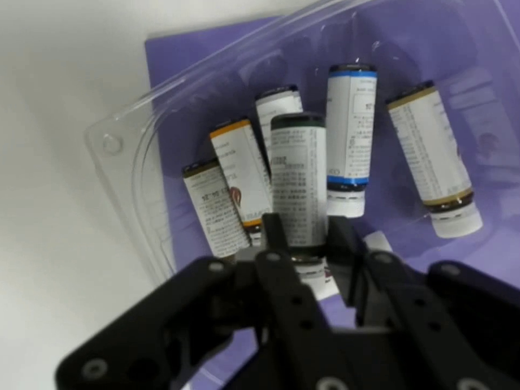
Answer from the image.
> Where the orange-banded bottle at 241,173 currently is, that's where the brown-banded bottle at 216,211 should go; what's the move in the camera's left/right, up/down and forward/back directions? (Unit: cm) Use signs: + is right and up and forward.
1.4, 2.1, -0.8
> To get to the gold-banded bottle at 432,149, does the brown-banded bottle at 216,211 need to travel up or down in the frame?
up
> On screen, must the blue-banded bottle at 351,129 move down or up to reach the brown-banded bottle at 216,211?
down
